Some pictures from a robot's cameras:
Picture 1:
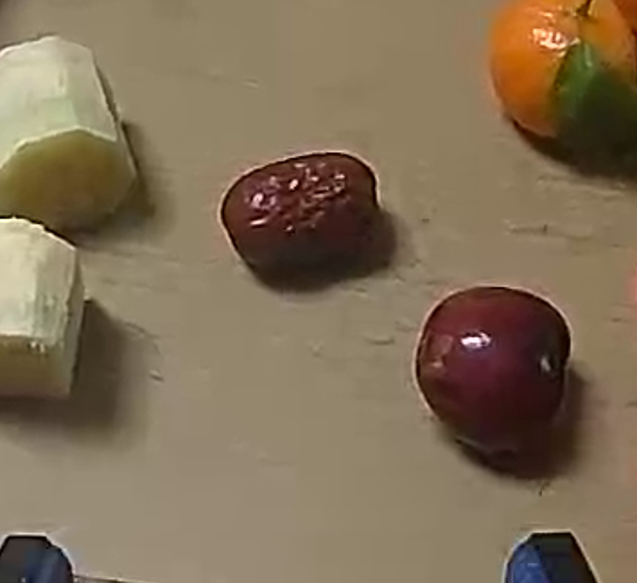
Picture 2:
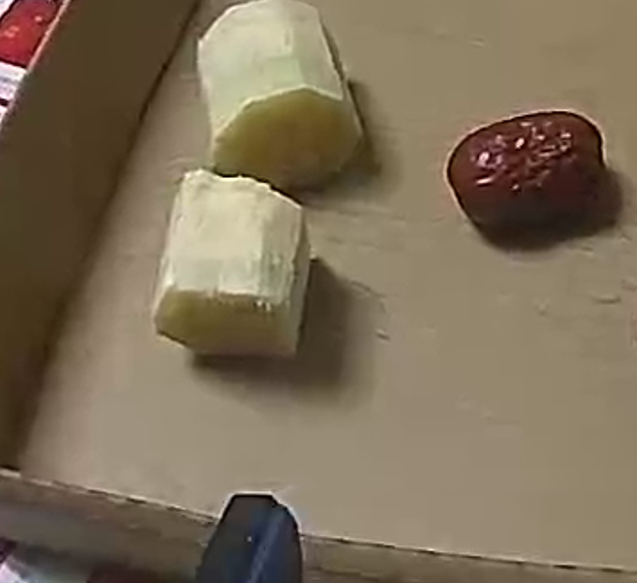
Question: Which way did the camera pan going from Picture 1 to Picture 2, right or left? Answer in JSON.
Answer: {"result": "left"}

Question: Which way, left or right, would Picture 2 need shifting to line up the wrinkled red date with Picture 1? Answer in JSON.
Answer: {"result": "left"}

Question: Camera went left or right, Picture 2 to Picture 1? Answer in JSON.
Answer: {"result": "right"}

